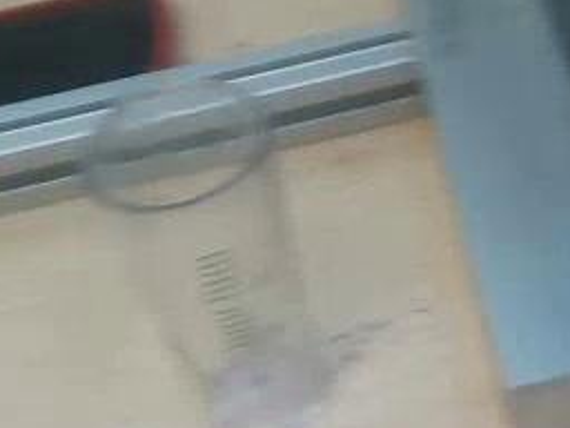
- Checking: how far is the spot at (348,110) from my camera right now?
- 545 mm
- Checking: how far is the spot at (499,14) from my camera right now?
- 502 mm
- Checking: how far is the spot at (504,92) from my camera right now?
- 469 mm
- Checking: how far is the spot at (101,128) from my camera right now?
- 399 mm
